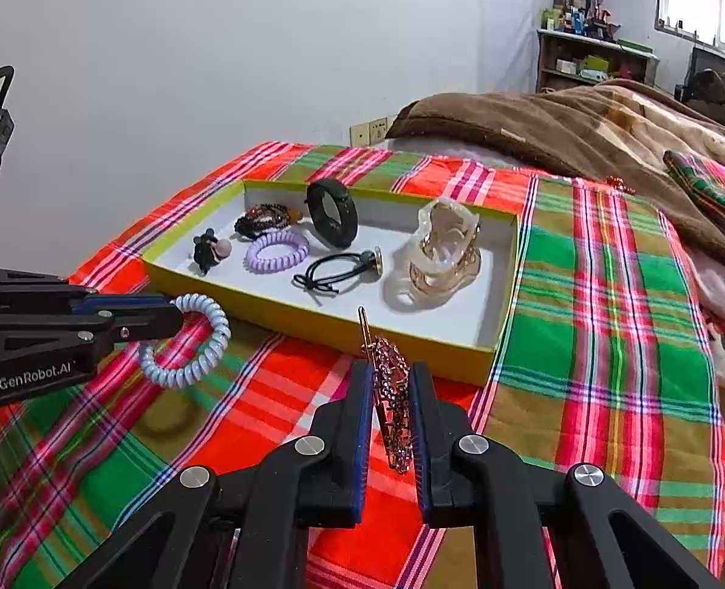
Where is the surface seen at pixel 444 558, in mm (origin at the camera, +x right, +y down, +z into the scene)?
(34, 119, 134)

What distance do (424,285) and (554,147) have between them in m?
0.40

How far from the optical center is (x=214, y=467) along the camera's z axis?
0.577 feet

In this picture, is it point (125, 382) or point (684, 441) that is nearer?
point (684, 441)

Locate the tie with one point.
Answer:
(195, 352)

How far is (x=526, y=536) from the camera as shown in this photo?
0.05 m

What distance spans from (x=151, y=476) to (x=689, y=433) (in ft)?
1.03

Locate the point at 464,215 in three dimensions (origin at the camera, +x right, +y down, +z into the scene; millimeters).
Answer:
(78, -61, 276)

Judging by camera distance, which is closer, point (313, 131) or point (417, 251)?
point (417, 251)

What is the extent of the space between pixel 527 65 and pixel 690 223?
77.23 inches

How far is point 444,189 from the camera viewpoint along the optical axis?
0.36 meters

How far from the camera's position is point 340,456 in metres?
0.07

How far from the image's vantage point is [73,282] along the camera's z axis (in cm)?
31.5

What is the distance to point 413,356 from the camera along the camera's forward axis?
8.05 inches

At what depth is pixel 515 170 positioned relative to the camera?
40.9 cm

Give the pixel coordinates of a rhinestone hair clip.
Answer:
(393, 394)

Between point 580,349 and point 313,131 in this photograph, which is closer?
point 580,349

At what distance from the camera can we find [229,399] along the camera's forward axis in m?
0.21

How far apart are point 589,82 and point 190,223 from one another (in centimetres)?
235.8
